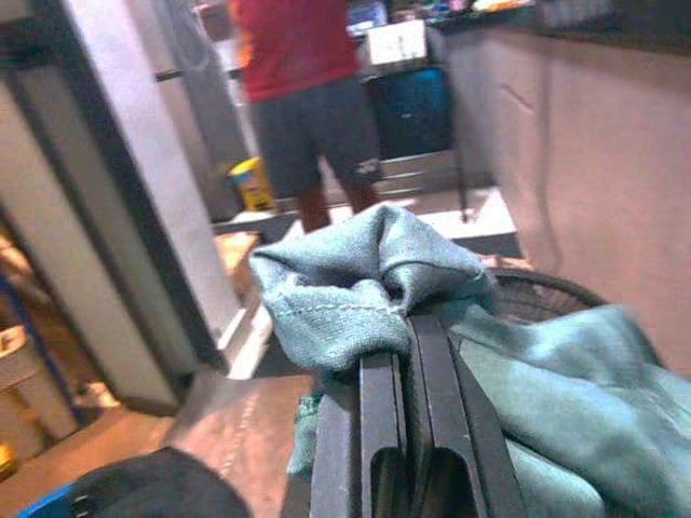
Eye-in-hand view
(1) Out of the surface at (x=553, y=501) and the surface at (x=58, y=166), which one is the farther away? Reply in plain English.
Solution: The surface at (x=58, y=166) is further away.
(2) Tell me whether the surface at (x=543, y=46) is closer to the camera than the teal cloth @ (x=356, y=287). Answer yes or no.
Solution: No
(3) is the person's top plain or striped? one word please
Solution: plain
(4) What's the depth to the surface at (x=351, y=438)? Reply in plain English.
Solution: The camera is 2.8 in from the surface at (x=351, y=438).
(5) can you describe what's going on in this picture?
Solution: a dark gripper is holding up a bunched piece of fabric close to the camera. behind it, someone is standing in a cluttered indoor space with pale walls and a counter along the right. the background is blurry and the view is tilted.
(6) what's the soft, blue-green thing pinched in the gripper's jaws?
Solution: a piece of cloth
(7) Which is further into the scene, the surface at (x=556, y=423) or the surface at (x=167, y=232)? Reply in plain English.
Solution: It would be the surface at (x=167, y=232).
